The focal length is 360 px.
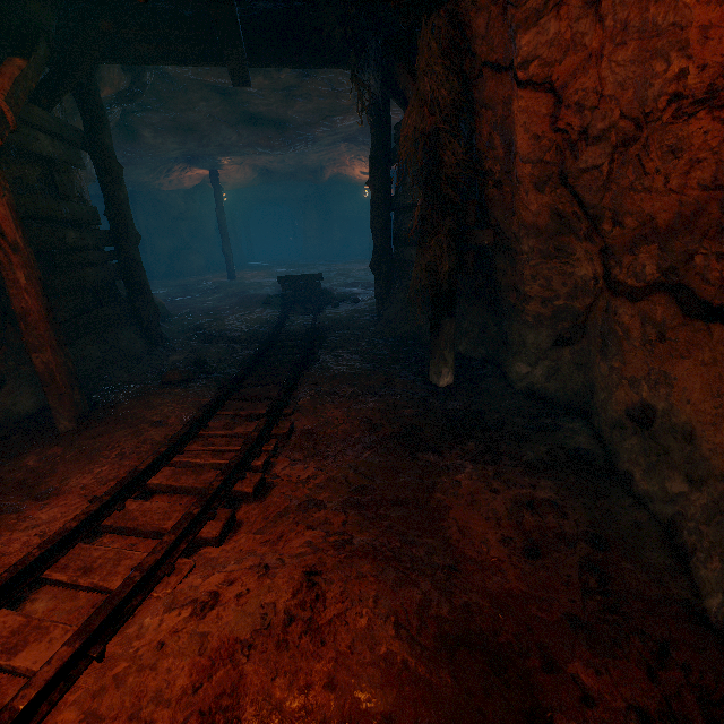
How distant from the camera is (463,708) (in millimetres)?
1334

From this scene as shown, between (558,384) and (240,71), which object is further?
(240,71)

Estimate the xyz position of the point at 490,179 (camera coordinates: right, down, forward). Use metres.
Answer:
(1.29, -1.84, 3.64)

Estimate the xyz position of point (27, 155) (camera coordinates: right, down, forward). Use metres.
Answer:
(-4.02, -2.48, 4.35)

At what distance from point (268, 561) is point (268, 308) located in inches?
319

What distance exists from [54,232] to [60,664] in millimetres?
4423

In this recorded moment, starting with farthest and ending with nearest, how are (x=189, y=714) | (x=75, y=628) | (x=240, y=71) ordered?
(x=240, y=71) → (x=75, y=628) → (x=189, y=714)

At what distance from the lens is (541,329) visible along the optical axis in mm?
3713

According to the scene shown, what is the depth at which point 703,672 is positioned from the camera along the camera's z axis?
1.47 metres

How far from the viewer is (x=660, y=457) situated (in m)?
2.35

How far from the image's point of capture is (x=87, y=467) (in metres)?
3.17

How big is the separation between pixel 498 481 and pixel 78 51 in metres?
6.50

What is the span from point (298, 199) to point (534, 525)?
28814 mm

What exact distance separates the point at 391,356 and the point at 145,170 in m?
14.3

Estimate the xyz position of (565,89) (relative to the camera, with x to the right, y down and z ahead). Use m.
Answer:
(1.46, -1.95, 2.60)

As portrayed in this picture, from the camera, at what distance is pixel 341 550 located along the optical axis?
2119 millimetres

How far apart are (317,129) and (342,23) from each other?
269 inches

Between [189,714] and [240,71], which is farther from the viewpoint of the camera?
[240,71]

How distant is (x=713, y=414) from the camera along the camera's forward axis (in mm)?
2010

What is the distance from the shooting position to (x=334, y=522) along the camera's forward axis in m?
2.43

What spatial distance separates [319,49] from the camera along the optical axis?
5121 millimetres

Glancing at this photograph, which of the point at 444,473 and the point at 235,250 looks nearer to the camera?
the point at 444,473

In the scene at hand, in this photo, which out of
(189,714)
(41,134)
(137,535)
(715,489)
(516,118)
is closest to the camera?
(189,714)
